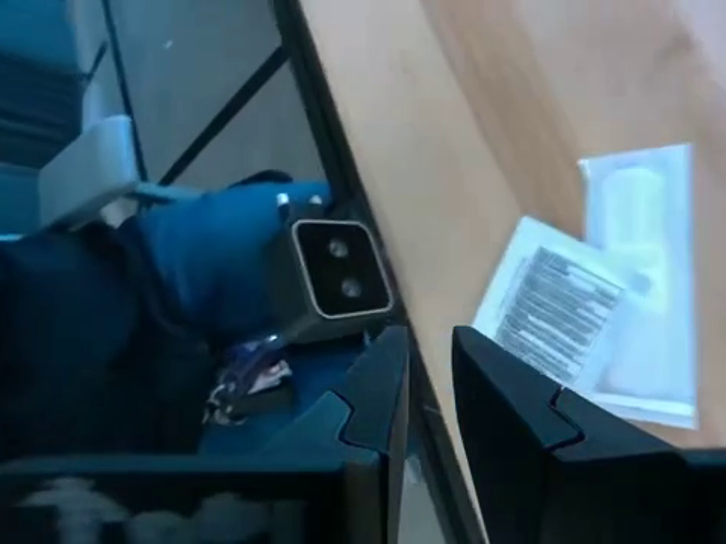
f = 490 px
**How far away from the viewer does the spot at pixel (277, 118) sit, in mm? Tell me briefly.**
Measured from the camera, the spot at pixel (277, 118) is 1593 mm away.

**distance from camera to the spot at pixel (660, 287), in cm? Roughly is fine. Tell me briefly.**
Relative to the camera, the spot at pixel (660, 287) sits at a depth of 15 cm.

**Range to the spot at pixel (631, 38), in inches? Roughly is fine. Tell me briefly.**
The spot at pixel (631, 38) is at a depth of 6 in.

